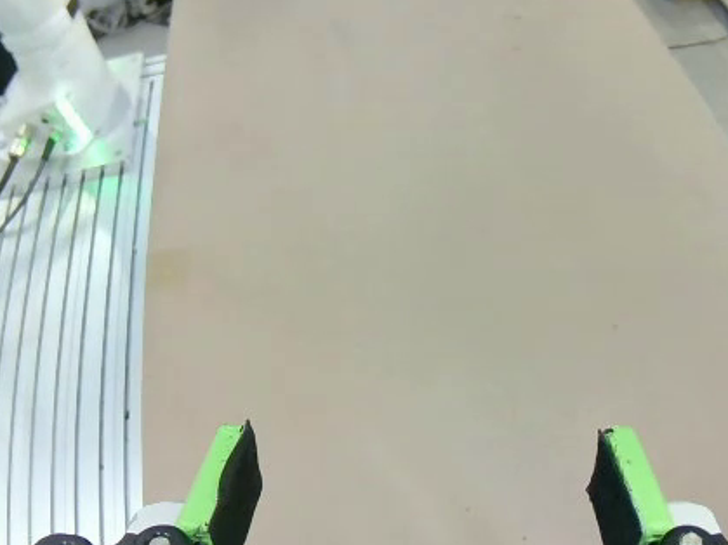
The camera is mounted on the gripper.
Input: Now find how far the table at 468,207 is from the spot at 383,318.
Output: around 5.3 in
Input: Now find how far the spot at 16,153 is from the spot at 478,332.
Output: around 26.8 in
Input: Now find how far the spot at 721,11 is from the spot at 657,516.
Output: around 103.2 in
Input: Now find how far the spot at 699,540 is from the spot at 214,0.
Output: around 33.5 in
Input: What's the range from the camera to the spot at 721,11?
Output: around 80.7 in
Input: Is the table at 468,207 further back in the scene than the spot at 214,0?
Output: no
